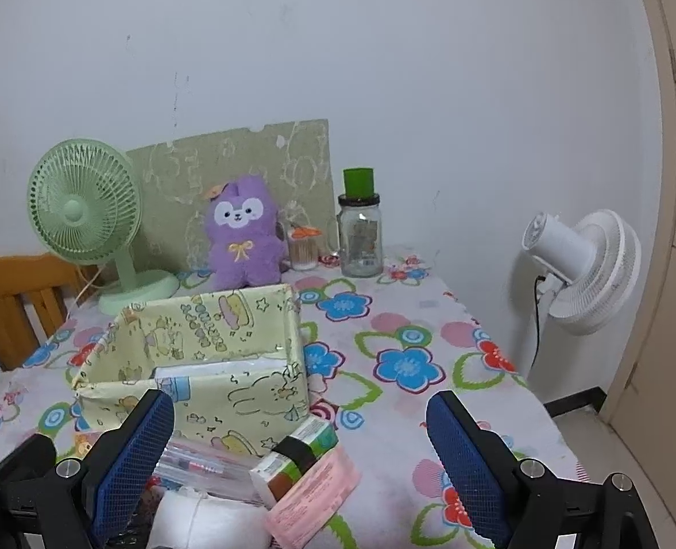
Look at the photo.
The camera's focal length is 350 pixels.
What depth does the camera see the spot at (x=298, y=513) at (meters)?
0.200 meters
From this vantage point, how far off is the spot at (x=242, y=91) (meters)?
0.608 meters
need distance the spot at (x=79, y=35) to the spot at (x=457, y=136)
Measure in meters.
0.859 meters
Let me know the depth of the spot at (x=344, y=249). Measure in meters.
0.608 meters
